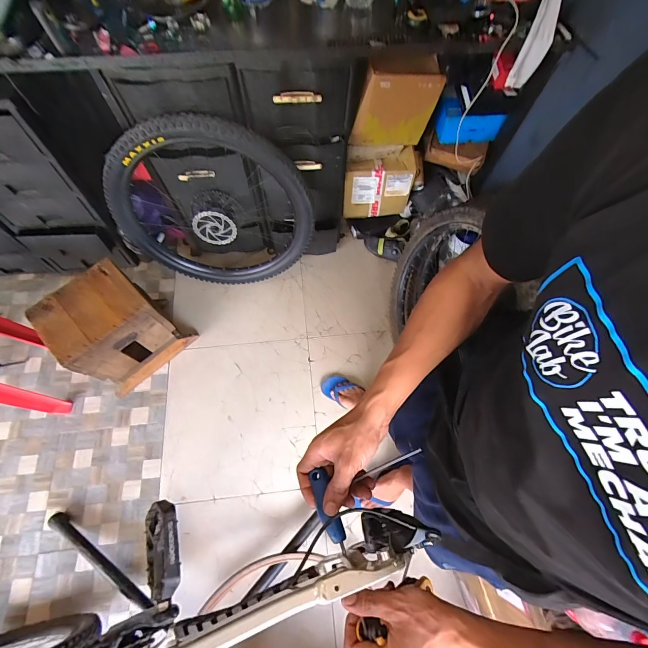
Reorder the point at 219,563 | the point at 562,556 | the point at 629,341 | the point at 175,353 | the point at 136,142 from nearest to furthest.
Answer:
the point at 629,341 < the point at 562,556 < the point at 136,142 < the point at 219,563 < the point at 175,353

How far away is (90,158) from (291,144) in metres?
0.808

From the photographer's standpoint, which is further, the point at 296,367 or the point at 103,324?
the point at 296,367

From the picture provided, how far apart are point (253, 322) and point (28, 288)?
1.044m

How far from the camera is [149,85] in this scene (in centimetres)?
91.8

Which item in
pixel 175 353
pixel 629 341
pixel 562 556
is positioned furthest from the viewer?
pixel 175 353

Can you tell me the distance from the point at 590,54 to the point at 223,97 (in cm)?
100.1

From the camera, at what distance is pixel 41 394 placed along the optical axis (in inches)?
48.32

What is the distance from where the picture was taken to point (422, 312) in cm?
42.9

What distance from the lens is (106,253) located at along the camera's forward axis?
57.05 inches

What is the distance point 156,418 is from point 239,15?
136.6 centimetres

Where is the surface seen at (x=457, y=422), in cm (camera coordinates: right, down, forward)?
(17.0, 12.5, 42.1)

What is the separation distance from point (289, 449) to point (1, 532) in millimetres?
1010

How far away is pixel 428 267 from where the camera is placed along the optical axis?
4.601ft

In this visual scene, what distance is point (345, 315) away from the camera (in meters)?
1.490

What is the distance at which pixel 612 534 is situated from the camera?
21.6 cm

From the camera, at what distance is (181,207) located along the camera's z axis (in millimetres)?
1202

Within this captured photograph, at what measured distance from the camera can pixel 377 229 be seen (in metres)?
1.557

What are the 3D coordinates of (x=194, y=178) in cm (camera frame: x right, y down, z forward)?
(-44.0, -49.4, 112.2)

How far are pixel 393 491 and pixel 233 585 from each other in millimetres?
577

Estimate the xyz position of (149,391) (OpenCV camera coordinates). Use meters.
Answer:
(-0.704, 0.274, 1.334)

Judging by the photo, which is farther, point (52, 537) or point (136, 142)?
point (52, 537)

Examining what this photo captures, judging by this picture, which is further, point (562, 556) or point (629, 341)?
point (562, 556)
